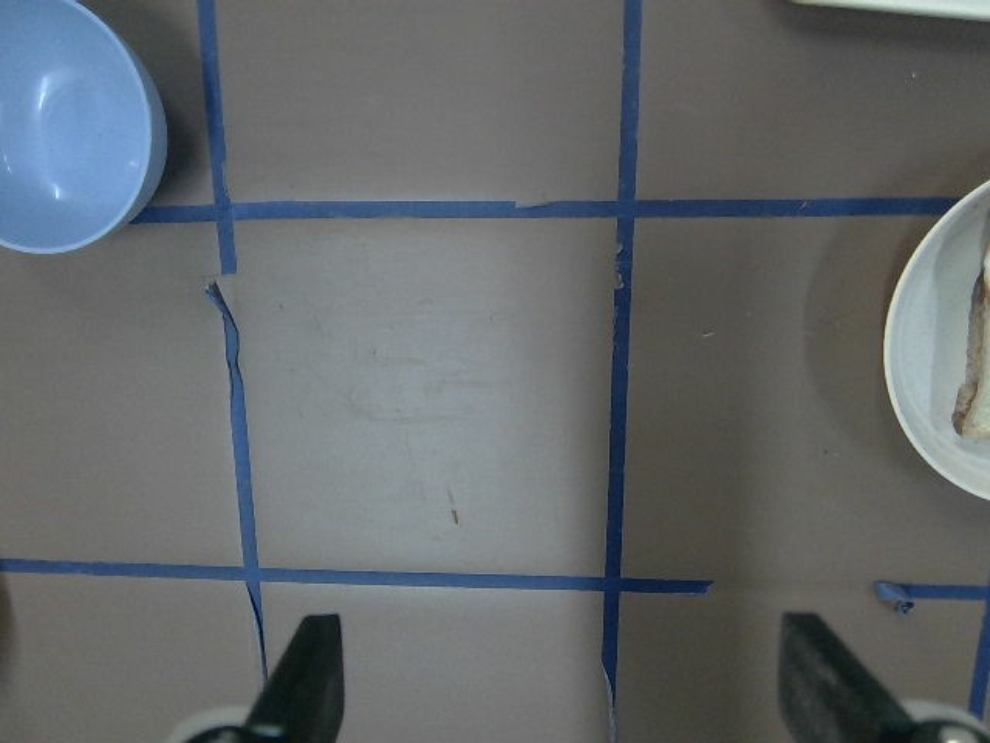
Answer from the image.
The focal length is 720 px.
<question>How far do I shift left or right to line up with the plate at pixel column 925, row 328 (centimeters)? Round it. Count right as positive.</question>
<answer>+23</answer>
<question>I'm teleoperating. How do I nudge the gripper in its own frame to get to the blue bowl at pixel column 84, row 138 (centimeters)? Round it. Count right and down and forward as positive.</question>
<answer>[-26, -17, +28]</answer>
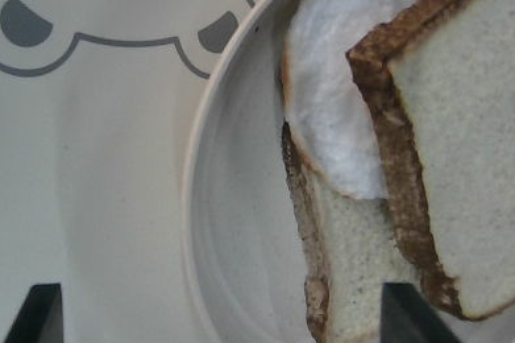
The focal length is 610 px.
<question>How far do I shift left or right to line up with the bread at pixel column 470, row 83 (centimeters)? Round it. Positive means right.</question>
<answer>+9</answer>
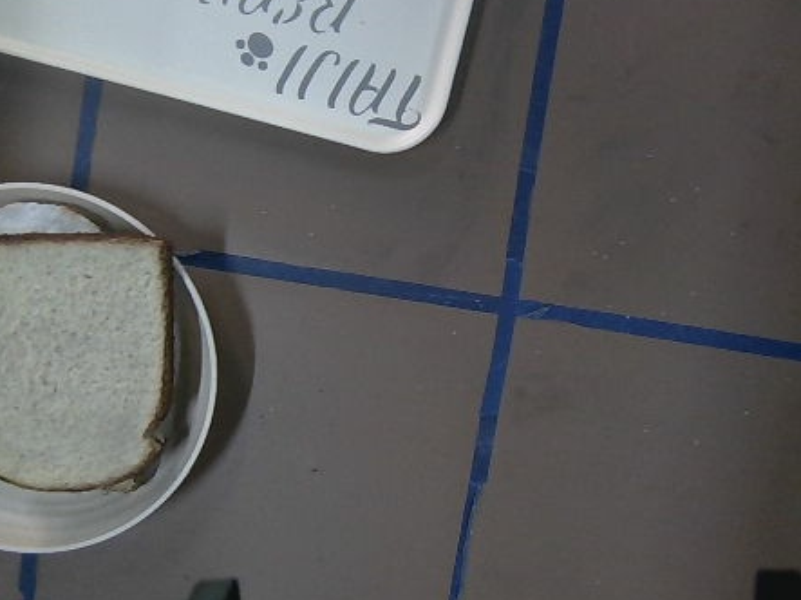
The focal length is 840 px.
<question>How far do I shift left or right to line up with the bread at pixel column 62, row 318 (centimeters)? Round it. Count right as positive.</question>
<answer>-20</answer>
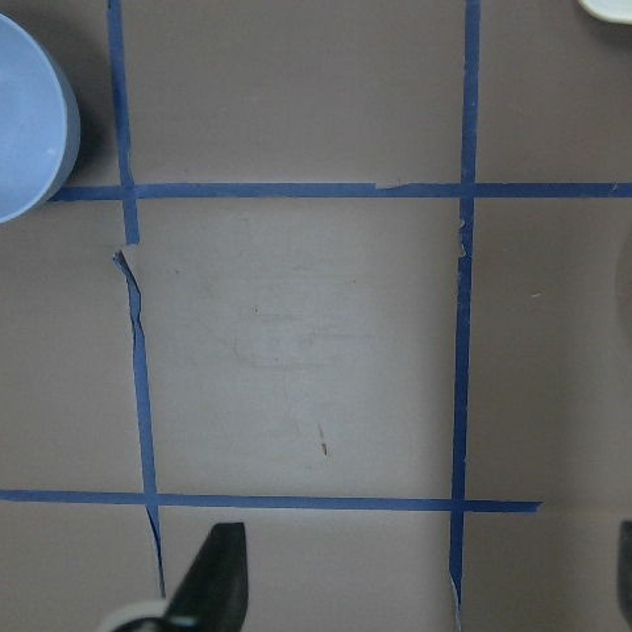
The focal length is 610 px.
<question>How far do I shift left or right to line up with the blue bowl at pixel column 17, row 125 (centimeters)? Round it. Count right as positive.</question>
<answer>-26</answer>
